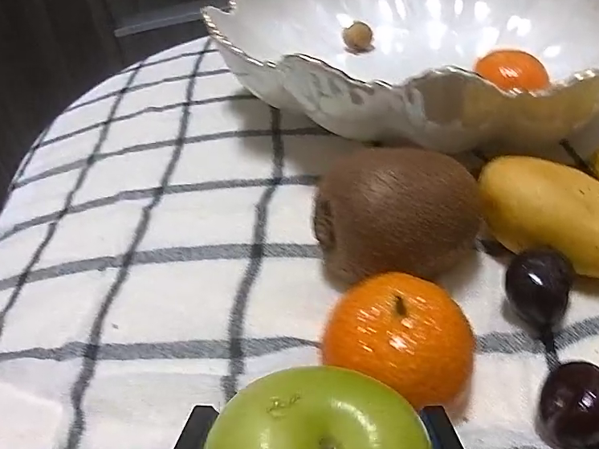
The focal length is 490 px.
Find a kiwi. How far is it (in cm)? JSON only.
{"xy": [387, 208], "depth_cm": 16.2}
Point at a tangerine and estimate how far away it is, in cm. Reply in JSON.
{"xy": [396, 328], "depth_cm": 13.5}
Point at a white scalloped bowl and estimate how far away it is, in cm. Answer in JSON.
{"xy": [436, 12], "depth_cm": 36.0}
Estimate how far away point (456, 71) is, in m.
0.169
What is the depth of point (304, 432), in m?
0.087
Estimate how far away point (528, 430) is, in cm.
14.4
